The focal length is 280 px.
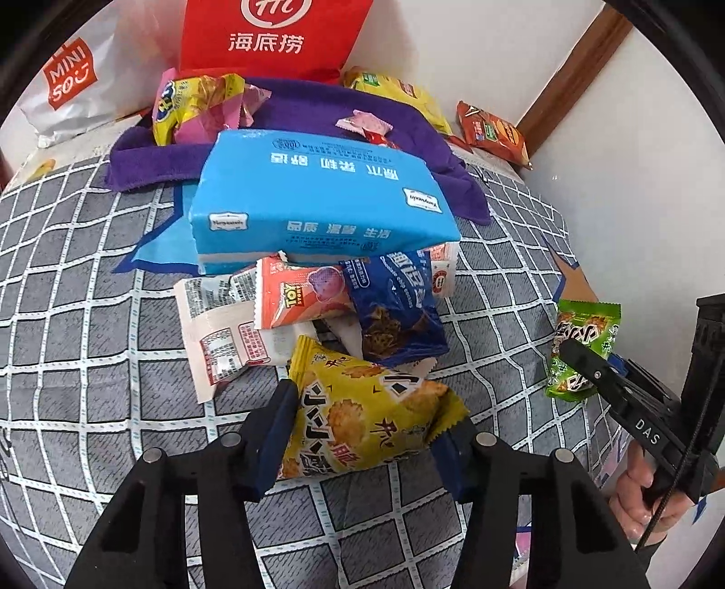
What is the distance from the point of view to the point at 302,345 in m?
0.120

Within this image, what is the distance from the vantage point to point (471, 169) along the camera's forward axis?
12.80 inches

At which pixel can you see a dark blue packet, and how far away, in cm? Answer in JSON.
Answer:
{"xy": [394, 308], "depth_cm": 13.5}

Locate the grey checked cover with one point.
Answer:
[82,326]

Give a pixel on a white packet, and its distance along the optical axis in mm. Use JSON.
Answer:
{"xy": [217, 335], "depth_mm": 124}

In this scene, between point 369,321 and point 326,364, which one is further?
point 369,321

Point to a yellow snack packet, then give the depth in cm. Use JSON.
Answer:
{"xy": [363, 408], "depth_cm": 9.8}

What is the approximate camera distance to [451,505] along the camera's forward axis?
136mm

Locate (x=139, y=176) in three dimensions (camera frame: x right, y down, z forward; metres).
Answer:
(-0.165, -0.105, 0.143)

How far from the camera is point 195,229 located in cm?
11.4

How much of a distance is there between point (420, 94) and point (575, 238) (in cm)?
41.7

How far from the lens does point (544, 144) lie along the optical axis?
0.455m

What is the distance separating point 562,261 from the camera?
323 millimetres

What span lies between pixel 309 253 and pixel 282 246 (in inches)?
0.65

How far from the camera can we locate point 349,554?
4.26 inches

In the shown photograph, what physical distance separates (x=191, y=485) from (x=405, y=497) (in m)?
0.113

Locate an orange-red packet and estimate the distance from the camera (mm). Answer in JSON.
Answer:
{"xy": [298, 294], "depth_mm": 136}

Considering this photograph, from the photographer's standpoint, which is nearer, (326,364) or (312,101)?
(326,364)

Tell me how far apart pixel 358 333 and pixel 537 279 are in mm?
239

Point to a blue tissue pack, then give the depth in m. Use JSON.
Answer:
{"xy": [317, 199], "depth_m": 0.131}

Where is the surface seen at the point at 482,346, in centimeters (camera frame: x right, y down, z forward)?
(9.6, 2.4, 19.7)

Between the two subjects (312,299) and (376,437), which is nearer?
(376,437)

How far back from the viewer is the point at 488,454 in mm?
68
